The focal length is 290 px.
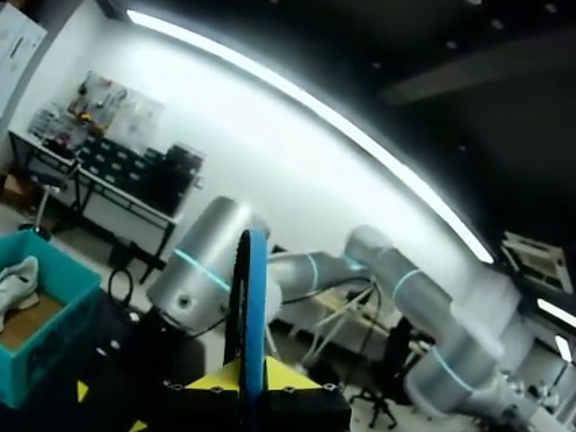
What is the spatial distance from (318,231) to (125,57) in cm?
316.2

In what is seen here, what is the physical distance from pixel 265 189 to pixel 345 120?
1.155 metres

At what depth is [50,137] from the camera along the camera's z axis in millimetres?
2339

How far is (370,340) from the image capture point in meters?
3.747

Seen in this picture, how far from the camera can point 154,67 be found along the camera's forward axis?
2757 mm

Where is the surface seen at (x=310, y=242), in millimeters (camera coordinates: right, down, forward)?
(263, 306, 3336)

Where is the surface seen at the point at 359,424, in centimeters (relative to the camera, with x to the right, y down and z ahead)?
(75.3, 195.5, 216.4)

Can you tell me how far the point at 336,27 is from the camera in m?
2.515

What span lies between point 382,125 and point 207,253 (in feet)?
10.608

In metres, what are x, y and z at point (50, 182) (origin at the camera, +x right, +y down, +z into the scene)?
(-2.072, -0.375, 1.899)

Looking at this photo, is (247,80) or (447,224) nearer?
(247,80)

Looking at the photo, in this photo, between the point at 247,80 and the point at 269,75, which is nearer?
the point at 269,75

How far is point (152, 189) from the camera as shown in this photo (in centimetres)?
256.5

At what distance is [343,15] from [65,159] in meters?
3.093

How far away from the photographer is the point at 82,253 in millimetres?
2309

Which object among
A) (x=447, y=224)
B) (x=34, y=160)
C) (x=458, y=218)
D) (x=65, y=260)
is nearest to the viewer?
(x=65, y=260)

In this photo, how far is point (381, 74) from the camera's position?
9.328 ft

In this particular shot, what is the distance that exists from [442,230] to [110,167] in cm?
432.7

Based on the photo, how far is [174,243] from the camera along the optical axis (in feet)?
9.927

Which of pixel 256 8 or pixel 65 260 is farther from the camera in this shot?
pixel 256 8

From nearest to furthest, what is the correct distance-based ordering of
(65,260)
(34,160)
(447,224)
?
(65,260)
(34,160)
(447,224)

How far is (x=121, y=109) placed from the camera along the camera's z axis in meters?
2.699

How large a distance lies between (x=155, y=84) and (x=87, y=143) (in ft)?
3.333
